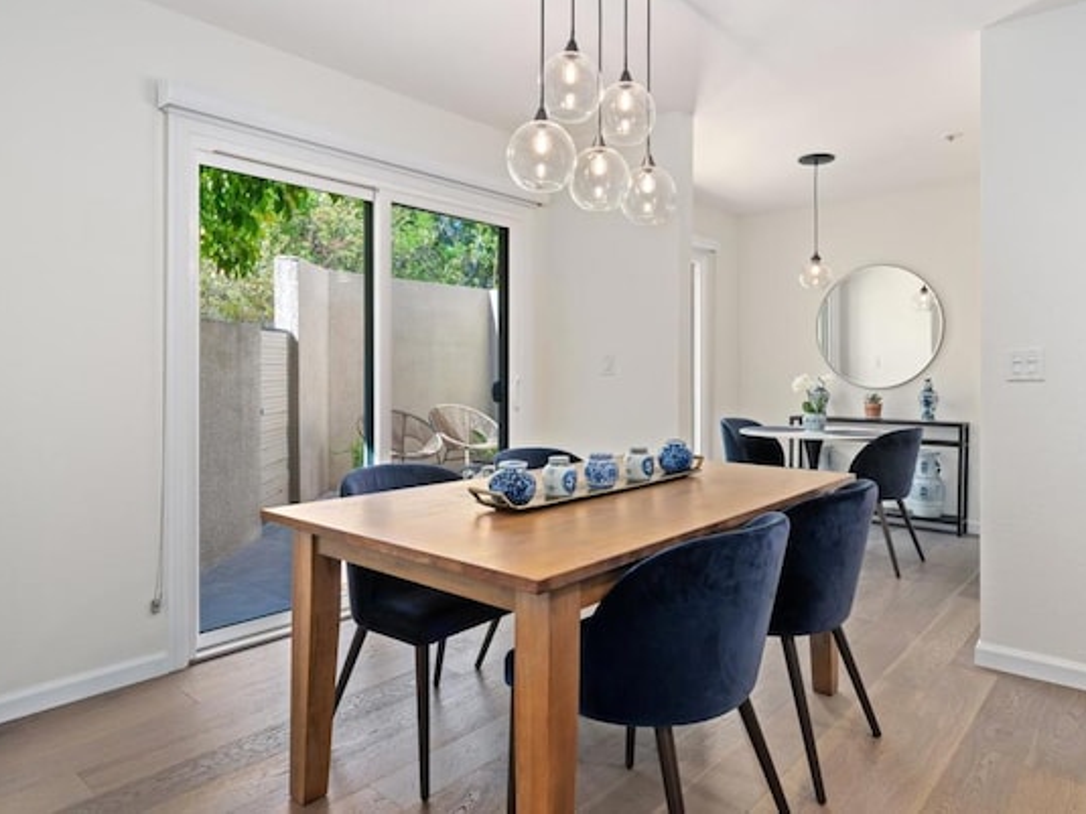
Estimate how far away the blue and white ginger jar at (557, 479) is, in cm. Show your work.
Edges: (559, 454), (559, 498)
Real span ≈ 12.4 cm
Apparent span = 498 - 454 = 44 px
Focal length ≈ 710 px
Distance = focal length × real span / apparent span = 710 × 12.4 / 44 = 200.1 cm
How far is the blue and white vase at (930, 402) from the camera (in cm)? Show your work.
Edges: (928, 377), (928, 421)
Real span ≈ 30.5 cm
Apparent span = 421 - 377 = 44 px
Distance = focal length × real span / apparent span = 710 × 30.5 / 44 = 492.2 cm
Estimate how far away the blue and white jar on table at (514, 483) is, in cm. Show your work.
Edges: (487, 484), (536, 484)
Real span ≈ 12.9 cm
Apparent span = 536 - 487 = 49 px
Distance = focal length × real span / apparent span = 710 × 12.9 / 49 = 186.9 cm
